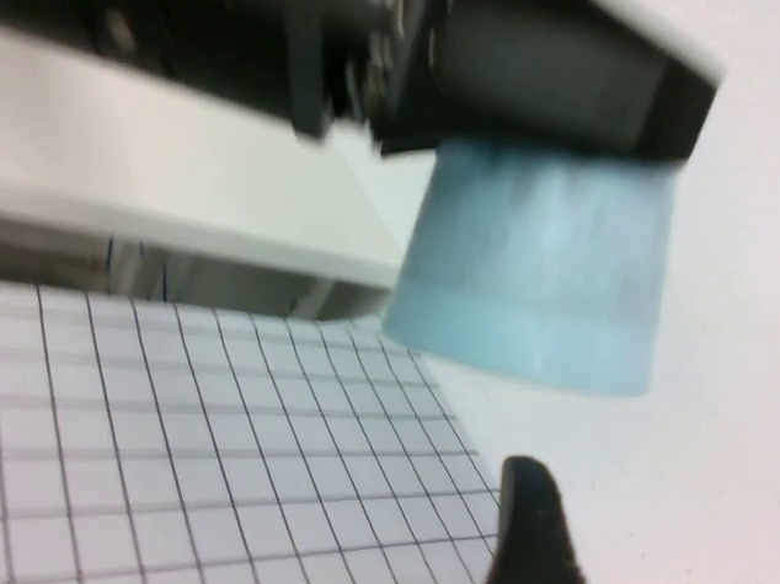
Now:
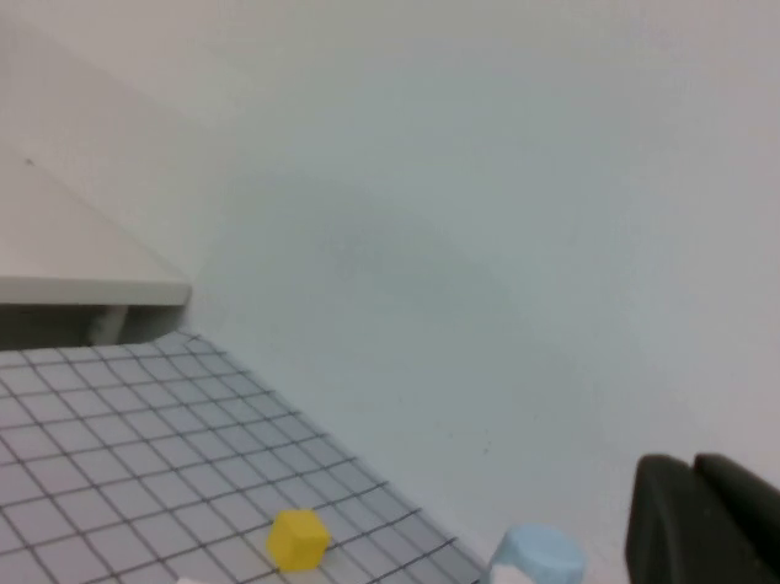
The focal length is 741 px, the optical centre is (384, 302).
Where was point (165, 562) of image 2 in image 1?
out of view
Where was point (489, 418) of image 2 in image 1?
out of view
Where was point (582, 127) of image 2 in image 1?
out of view
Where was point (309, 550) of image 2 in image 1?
out of view
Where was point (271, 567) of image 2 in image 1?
out of view
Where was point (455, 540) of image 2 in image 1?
out of view
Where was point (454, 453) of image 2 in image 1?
out of view
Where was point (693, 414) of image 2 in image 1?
out of view
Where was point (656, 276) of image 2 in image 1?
out of view
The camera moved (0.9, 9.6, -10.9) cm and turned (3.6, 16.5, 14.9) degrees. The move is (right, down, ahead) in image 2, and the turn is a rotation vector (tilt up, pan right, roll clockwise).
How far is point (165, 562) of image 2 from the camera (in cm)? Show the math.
Same point in image 1: out of view, so can't triangulate
Depth ≈ 51.5 cm
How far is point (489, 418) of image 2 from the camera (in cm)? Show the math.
Same point in image 1: out of view, so can't triangulate
Depth ≈ 64.7 cm
